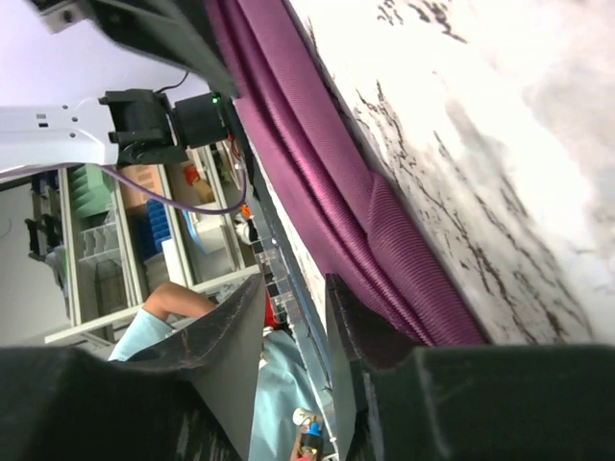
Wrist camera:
In camera coordinates, pixel 74,179 has a depth of 8 feet.
Given the folded cloth @ 317,182 and pixel 227,278, the farther one from the lens is pixel 227,278.
Pixel 78,323 is at a depth of 7 feet.
As the crow flies, the folded cloth @ 317,182 to pixel 78,323 is 8 feet.
Pixel 203,184 has a depth from the camera of 8 feet.
Measured in 3D, the distance from pixel 203,184 to pixel 197,117 is 7 feet.
The 3D distance between pixel 74,179 and pixel 220,107 comes to 8 feet.
For pixel 295,18 versus pixel 197,117, closer to the camera is pixel 295,18.
